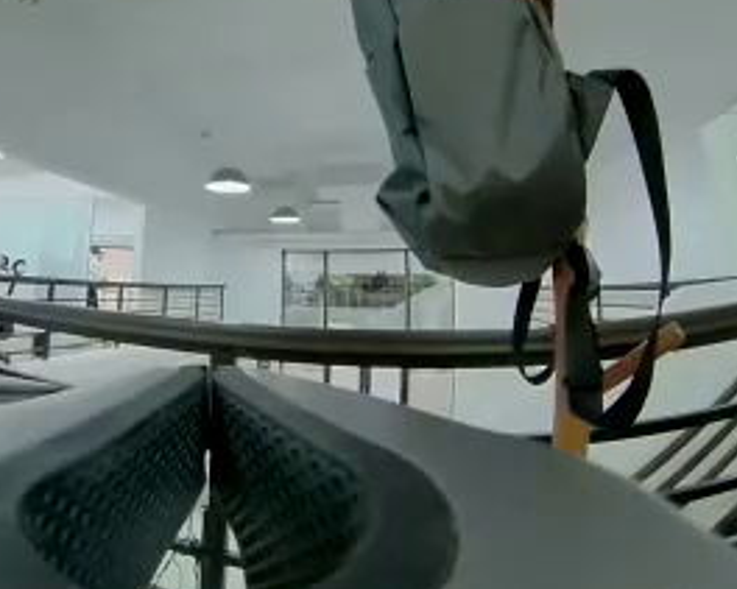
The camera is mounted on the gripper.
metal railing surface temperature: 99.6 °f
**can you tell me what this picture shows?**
a grey backpack with black straps hangs from a wooden stand near a metal railing in a bright white indoor space, with textured gripper fingers in the foreground.

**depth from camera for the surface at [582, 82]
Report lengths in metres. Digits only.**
0.25

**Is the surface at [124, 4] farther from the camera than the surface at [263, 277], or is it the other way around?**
surface at [263, 277]

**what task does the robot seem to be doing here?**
handling a hanging backpack

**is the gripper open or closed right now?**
it looks closed, with the finger tips touching or nearly so.

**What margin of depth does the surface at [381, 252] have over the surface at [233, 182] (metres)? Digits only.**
2.00

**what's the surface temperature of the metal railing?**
99.6 °f

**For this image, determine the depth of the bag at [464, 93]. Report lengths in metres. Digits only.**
0.26

